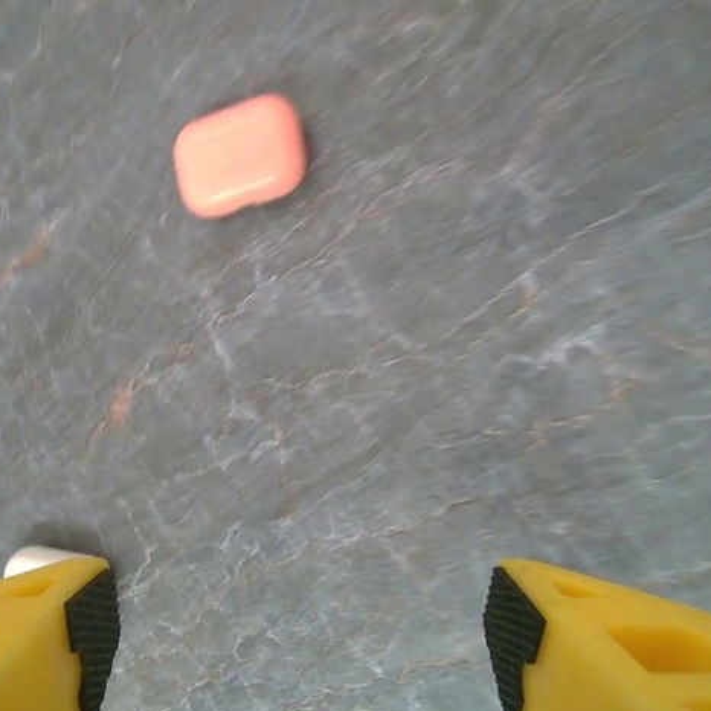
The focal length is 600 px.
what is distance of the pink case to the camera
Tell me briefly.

Depth: 257 mm.

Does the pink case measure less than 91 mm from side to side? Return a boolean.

True

